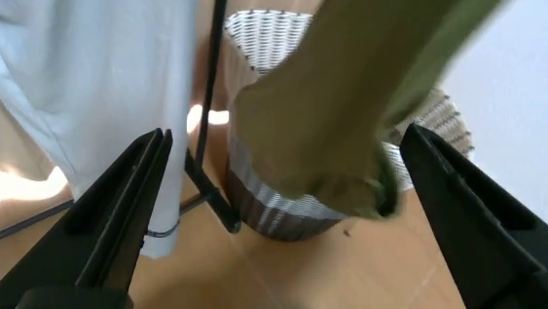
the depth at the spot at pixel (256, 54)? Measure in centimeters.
73.1 cm
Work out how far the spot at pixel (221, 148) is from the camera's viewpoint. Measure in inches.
37.9 in
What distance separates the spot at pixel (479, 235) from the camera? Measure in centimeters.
10.5 cm
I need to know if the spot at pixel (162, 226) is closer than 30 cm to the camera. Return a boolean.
false
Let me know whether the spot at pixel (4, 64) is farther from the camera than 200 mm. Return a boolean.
true
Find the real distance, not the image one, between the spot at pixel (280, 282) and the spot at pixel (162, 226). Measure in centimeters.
45.8 cm
